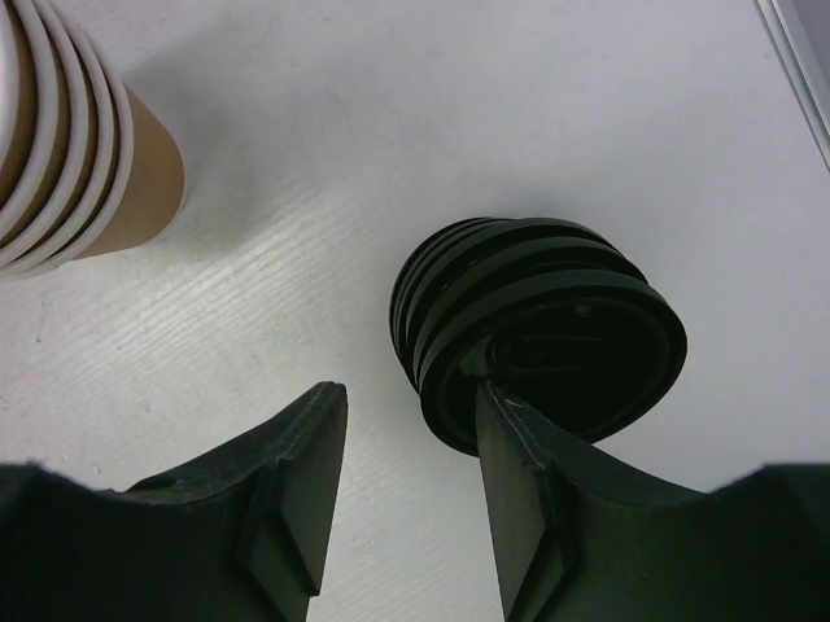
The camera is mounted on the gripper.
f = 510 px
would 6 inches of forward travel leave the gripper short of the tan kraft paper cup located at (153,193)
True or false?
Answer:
false
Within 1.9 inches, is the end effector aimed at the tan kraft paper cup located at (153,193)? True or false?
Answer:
false
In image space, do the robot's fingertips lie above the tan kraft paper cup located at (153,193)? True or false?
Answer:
false
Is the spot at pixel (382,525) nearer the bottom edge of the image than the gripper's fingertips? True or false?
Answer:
true
